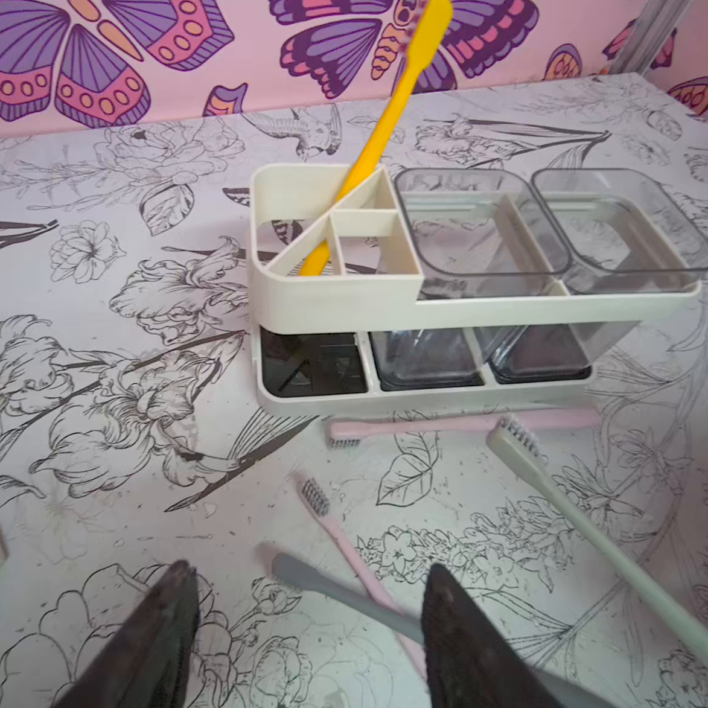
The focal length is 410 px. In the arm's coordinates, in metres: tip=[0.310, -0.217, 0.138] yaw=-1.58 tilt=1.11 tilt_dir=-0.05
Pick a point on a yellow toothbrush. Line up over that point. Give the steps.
Yellow toothbrush: pixel (360, 177)
Going straight down, the gripper lands at: (287, 631)
Gap right in the image ≈ 0.025 m
Gap up in the image ≈ 0.177 m
Image right, in the arm's axes = (cos(yaw), sin(yaw)) = (cos(-1.58), sin(-1.58)) = (-0.009, -1.000)
Image up, in the arm's axes = (-sin(yaw), cos(yaw)) = (1.000, -0.009)
Move = gap right · image right + gap up · image up = 0.025 · (-0.009, -1.000) + 0.177 · (1.000, -0.009) = (0.177, -0.027) m
Goal = tip + move = (0.310, -0.217) + (0.177, -0.027) = (0.487, -0.244) m
Distance to move = √(0.177² + (-0.027)²) = 0.179 m
Lined up to begin with (within 0.02 m)? 0.179 ≥ 0.02, so no
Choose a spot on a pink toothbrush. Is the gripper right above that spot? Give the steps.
Pink toothbrush: pixel (549, 418)
Going straight down, the gripper lands at: (287, 631)
Gap right in the image ≈ 0.165 m
Gap up in the image ≈ 0.110 m
Image right, in the arm's axes = (cos(yaw), sin(yaw)) = (cos(-1.58), sin(-1.58)) = (-0.009, -1.000)
Image up, in the arm's axes = (-sin(yaw), cos(yaw)) = (1.000, -0.009)
Move = gap right · image right + gap up · image up = 0.165 · (-0.009, -1.000) + 0.110 · (1.000, -0.009) = (0.109, -0.166) m
Goal = tip + move = (0.310, -0.217) + (0.109, -0.166) = (0.419, -0.383) m
Distance to move = √(0.109² + (-0.166)²) = 0.199 m
Lined up (within 0.02 m)? 0.199 ≥ 0.02, so no
